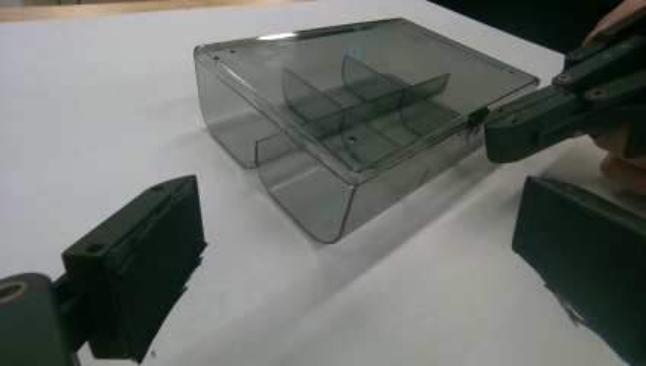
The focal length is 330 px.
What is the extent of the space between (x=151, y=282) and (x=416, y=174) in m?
0.122

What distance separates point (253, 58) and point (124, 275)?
0.165 meters

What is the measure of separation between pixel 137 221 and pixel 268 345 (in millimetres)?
72

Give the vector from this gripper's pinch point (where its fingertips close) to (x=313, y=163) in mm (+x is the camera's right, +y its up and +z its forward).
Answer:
(-14, 10, 20)

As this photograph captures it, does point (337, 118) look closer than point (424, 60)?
Yes

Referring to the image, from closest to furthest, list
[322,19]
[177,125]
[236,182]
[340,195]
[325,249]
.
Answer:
[340,195] → [325,249] → [236,182] → [177,125] → [322,19]

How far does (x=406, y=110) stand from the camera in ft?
0.782

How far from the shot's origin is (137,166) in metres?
0.173

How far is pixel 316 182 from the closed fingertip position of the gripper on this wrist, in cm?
2.7

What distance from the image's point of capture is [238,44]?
0.189 m

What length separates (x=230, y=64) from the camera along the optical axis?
192mm

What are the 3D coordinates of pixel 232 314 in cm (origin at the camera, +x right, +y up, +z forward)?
(-3.4, -4.9, 12.4)

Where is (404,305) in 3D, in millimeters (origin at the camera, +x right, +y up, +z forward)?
(34, -51, 138)

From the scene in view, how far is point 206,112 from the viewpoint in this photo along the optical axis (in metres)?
0.192

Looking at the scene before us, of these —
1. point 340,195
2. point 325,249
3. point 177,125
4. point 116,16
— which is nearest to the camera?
point 340,195

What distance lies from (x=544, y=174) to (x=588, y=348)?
0.406 feet

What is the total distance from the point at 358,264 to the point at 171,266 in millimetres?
88

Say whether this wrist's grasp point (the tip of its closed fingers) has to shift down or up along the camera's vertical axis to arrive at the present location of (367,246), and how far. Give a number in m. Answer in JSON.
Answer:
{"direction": "down", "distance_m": 0.028}

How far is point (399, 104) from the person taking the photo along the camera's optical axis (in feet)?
0.758

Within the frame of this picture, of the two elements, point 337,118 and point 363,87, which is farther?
point 363,87

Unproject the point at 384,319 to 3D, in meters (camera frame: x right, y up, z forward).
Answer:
(0.025, -0.054, 0.132)

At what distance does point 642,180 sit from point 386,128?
0.157 meters

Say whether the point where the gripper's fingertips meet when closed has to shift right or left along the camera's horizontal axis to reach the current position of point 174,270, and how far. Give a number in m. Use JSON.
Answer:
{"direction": "left", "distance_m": 0.047}

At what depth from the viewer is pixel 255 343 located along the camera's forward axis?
0.386ft

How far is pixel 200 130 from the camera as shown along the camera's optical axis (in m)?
0.204

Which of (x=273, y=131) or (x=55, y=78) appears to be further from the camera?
(x=55, y=78)

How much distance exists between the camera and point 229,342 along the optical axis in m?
0.117
